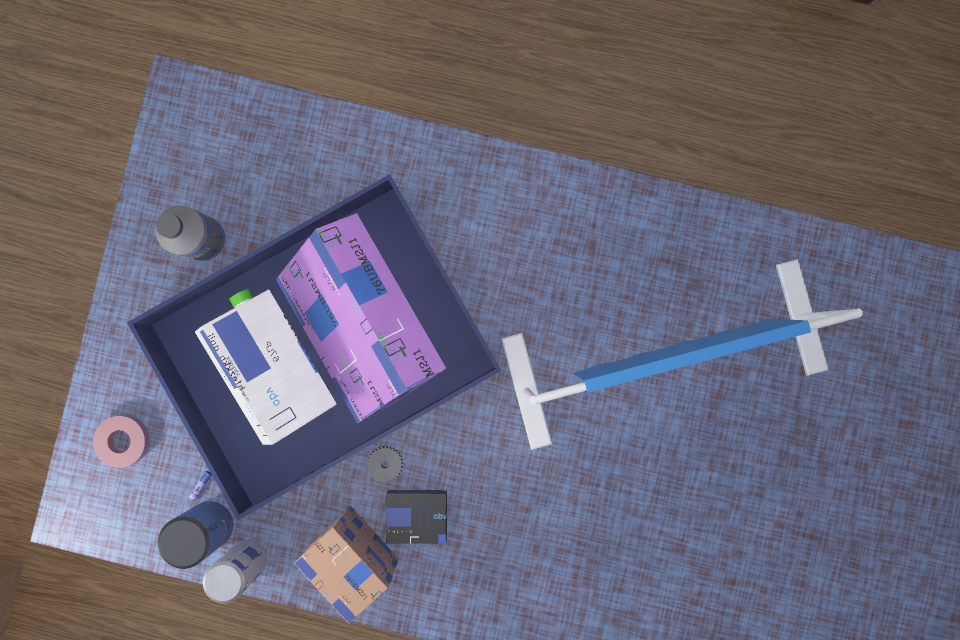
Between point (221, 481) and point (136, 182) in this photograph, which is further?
point (136, 182)

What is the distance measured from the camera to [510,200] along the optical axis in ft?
4.303

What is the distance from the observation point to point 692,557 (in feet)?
4.265

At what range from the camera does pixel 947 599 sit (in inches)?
51.11

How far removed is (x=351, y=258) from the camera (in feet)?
3.743

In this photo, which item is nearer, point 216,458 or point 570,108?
point 216,458

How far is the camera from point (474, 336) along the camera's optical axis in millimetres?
1304

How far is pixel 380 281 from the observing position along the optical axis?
1149 mm

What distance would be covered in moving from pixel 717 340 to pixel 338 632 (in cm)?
144.0

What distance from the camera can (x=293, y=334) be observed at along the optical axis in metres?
1.192

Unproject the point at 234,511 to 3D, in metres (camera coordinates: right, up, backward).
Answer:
(-0.323, -0.252, -1.228)

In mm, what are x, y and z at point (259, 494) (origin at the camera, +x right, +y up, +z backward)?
(-307, -243, -1300)

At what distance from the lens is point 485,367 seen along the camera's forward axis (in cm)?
130.3

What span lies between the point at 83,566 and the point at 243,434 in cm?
119.7

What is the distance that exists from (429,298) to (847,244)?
23.30 inches

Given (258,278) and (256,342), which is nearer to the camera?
(256,342)

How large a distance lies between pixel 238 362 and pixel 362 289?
18.3 cm

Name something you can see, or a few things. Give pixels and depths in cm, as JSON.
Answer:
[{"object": "box", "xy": [266, 368], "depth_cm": 117.3}]
